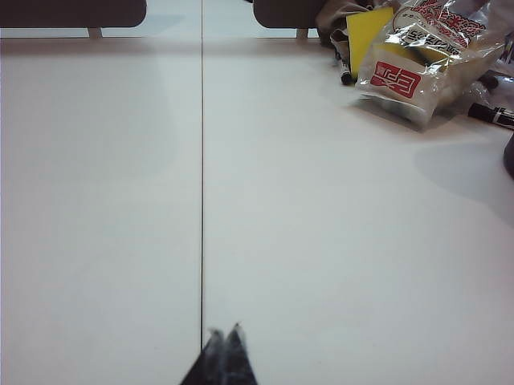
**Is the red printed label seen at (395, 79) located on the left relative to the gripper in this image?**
Nope

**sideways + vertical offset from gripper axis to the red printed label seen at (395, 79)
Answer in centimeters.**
The alignment correction needed for the red printed label seen at (395, 79) in the end effector's frame is 16.2 cm to the right and 3.5 cm down.

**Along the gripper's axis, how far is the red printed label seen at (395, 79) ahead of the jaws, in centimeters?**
Measured along the approach axis, the fingertips are short of the red printed label seen at (395, 79) by 38.9 cm.

